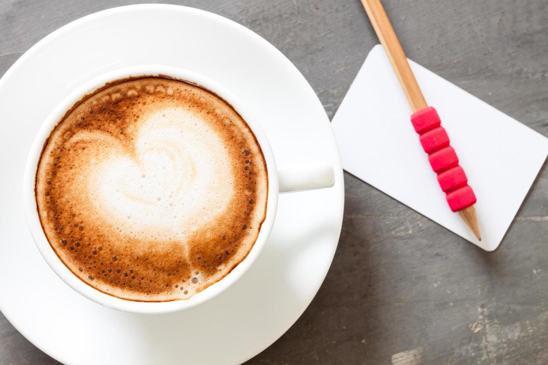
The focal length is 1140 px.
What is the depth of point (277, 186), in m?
0.41
